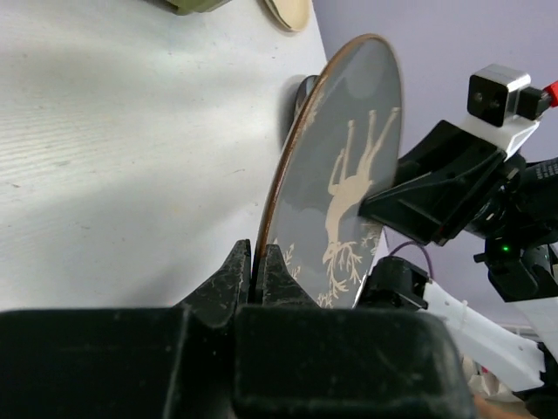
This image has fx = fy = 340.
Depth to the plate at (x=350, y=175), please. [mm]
232 millimetres.
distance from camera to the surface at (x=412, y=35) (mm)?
629 millimetres.
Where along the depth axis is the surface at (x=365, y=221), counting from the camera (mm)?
279 millimetres.
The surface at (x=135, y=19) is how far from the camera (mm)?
331 millimetres.
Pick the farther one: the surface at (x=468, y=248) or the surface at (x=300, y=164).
The surface at (x=468, y=248).
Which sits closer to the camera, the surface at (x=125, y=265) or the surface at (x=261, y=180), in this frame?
The surface at (x=125, y=265).
